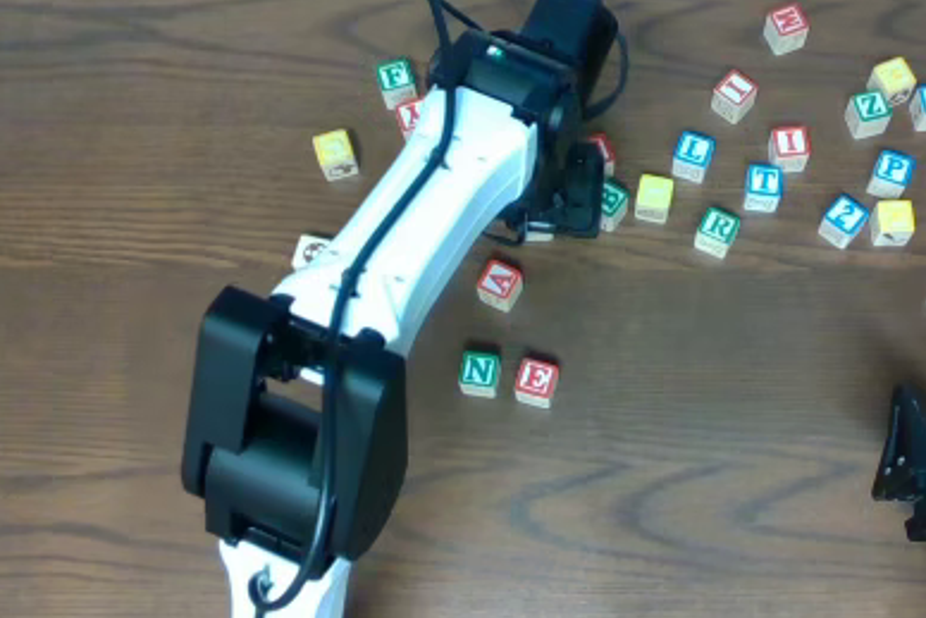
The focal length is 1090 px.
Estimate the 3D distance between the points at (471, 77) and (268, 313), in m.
0.193
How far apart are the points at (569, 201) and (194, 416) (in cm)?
35.8
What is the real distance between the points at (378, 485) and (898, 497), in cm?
36.5
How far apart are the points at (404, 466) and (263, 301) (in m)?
0.117
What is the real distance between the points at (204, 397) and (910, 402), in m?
0.458
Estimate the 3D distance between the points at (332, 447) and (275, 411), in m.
0.055
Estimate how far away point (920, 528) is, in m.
0.722
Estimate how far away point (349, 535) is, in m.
0.512
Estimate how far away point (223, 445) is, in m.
0.513
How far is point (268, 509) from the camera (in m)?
0.521
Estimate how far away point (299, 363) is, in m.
0.531
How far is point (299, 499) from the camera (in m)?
0.515
